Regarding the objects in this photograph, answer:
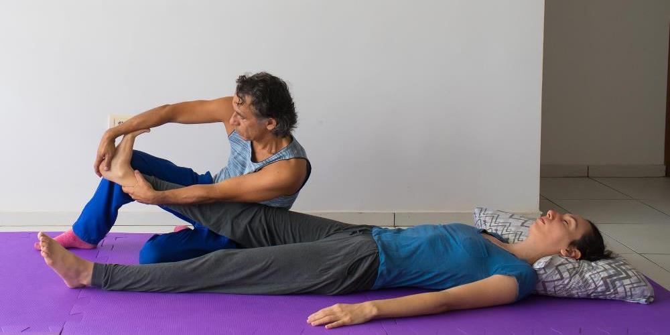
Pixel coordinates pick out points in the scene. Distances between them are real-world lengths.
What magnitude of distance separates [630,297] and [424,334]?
2.80 feet

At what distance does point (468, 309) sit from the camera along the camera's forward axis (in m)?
2.54

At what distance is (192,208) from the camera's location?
278 cm

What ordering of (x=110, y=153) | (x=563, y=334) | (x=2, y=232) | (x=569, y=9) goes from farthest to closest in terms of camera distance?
(x=569, y=9)
(x=2, y=232)
(x=110, y=153)
(x=563, y=334)

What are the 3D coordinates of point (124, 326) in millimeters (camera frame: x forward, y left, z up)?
(2293, 650, -492)

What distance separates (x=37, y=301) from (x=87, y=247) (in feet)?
1.93

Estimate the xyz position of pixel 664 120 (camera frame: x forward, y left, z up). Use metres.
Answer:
(5.60, -2.49, 0.36)

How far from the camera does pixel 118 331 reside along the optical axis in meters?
2.26

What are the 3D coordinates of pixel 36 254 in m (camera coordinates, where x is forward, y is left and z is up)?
(2.97, 1.20, -0.35)

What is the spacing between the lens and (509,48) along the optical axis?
409 centimetres

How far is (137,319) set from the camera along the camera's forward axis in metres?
2.35

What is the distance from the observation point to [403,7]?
157 inches

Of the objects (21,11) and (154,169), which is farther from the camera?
(21,11)

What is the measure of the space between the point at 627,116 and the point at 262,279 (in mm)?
3960

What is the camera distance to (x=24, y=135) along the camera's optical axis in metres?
3.86

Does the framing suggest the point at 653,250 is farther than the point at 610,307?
Yes

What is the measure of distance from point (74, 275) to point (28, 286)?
208 millimetres

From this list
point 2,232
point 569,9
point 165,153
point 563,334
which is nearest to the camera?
point 563,334

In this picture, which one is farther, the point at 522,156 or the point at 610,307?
the point at 522,156

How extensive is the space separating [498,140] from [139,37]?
2028 mm

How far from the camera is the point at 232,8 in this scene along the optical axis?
12.7ft

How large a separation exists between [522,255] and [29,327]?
171 cm

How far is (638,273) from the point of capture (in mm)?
2691
